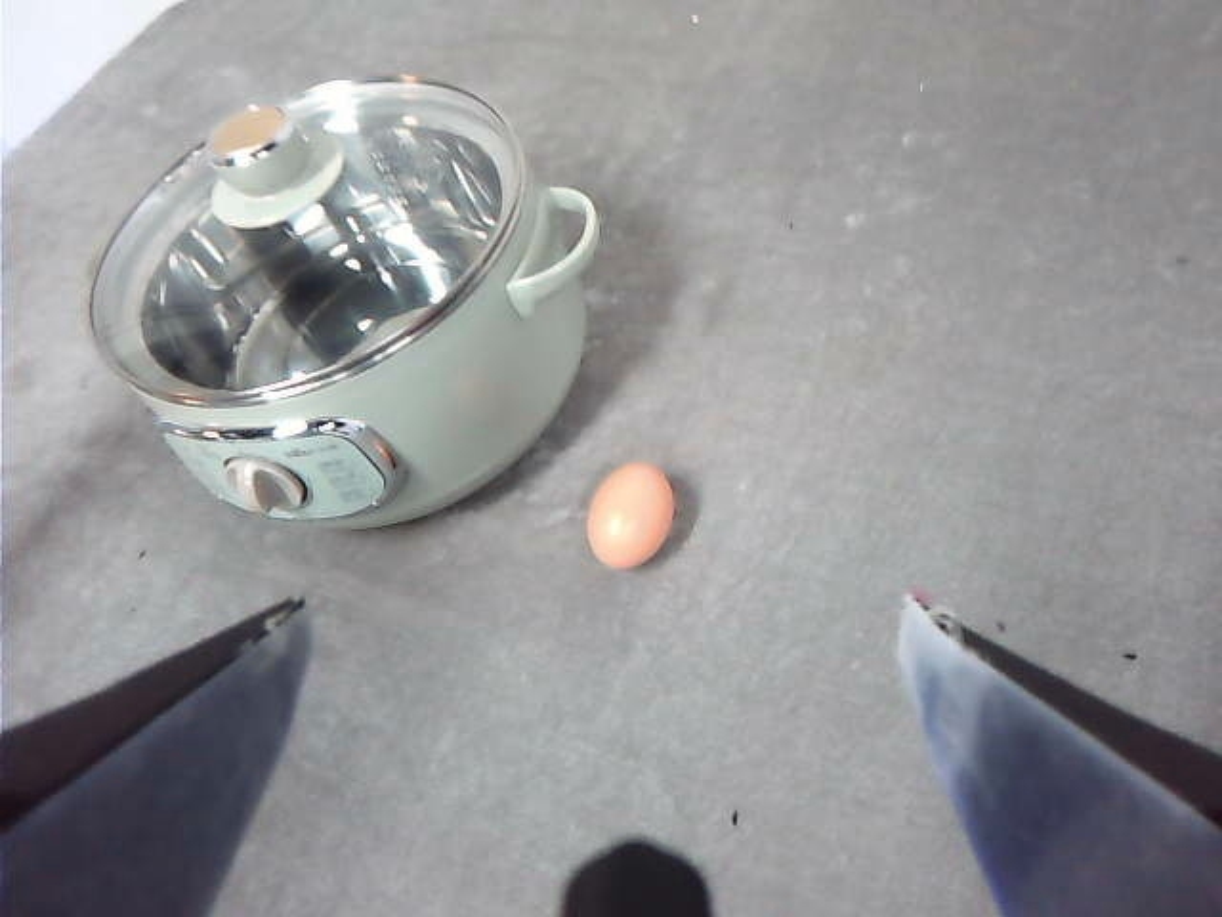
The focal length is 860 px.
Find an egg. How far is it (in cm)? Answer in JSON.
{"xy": [631, 520], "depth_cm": 42.6}
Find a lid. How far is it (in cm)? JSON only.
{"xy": [337, 218], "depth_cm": 51.3}
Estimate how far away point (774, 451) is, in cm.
46.9
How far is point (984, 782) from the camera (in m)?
0.111
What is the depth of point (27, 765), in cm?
7.8
